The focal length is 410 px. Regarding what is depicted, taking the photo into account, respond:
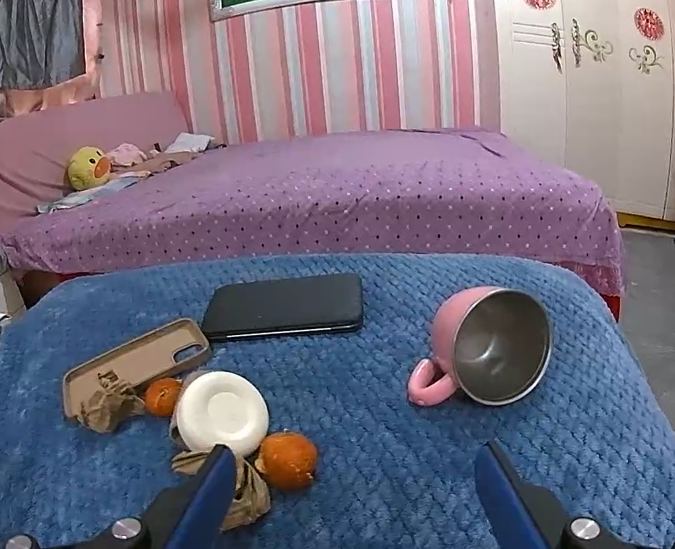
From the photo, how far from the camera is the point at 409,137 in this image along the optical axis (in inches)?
79.06

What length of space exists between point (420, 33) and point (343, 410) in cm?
284.3

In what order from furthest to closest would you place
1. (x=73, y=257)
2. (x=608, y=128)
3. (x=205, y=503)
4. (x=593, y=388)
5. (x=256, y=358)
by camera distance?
(x=608, y=128) > (x=73, y=257) > (x=256, y=358) > (x=593, y=388) > (x=205, y=503)

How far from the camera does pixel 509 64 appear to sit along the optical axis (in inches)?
74.60

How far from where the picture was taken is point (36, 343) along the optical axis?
387 mm

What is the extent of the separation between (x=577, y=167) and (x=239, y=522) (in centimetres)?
249.2

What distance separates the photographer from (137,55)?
237.8cm

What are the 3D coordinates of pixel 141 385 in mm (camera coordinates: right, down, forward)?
(-166, 87, 302)

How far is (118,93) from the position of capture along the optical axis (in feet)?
7.329

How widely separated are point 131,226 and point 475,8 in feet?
8.357

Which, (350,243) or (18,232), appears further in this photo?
(18,232)

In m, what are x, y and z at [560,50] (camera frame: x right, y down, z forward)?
(1.212, -1.329, 1.791)

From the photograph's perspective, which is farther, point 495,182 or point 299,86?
point 299,86

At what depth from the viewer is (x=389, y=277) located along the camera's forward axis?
0.418 meters

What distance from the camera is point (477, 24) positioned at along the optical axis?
2283mm

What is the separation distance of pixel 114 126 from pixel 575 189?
2371mm

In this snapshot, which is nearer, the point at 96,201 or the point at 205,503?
the point at 205,503

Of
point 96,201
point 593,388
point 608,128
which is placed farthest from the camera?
point 608,128

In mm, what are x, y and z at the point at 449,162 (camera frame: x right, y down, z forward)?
(315, -328, 1109)

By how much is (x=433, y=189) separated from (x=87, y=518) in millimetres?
932

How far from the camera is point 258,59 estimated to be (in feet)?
8.657

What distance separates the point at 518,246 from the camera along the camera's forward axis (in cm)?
93.8

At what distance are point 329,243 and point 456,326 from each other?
0.793 metres
